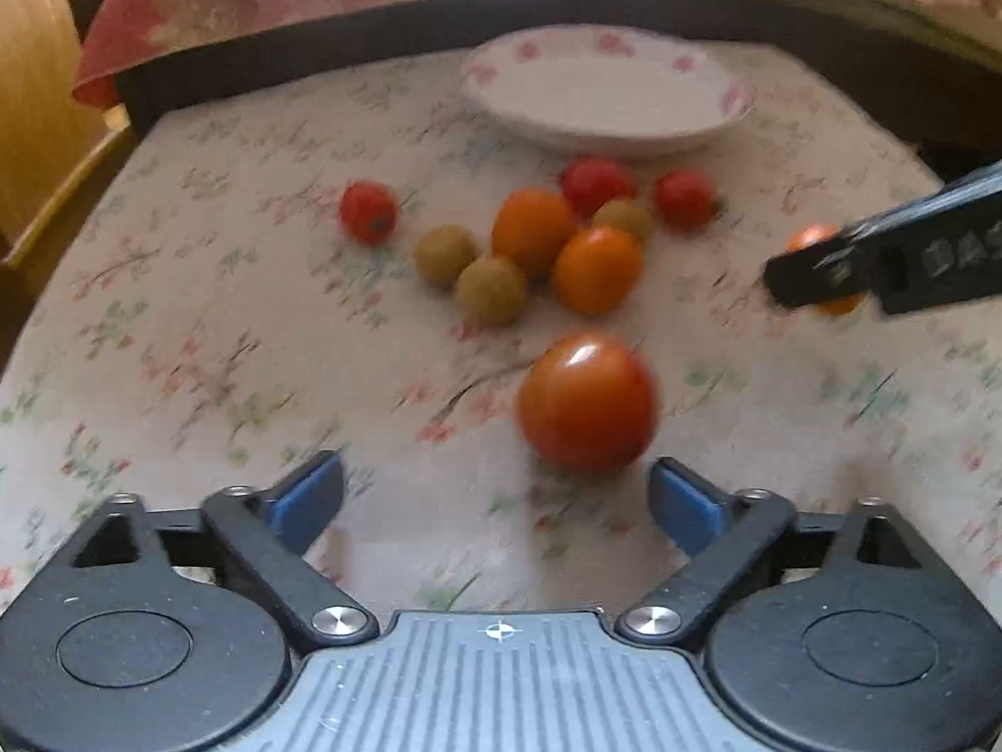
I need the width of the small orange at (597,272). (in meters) 0.030
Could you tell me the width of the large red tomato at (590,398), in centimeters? 4.1
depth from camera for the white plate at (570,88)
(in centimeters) 33.1
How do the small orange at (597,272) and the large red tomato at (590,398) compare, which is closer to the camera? large red tomato
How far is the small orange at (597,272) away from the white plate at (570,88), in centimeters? 19.9
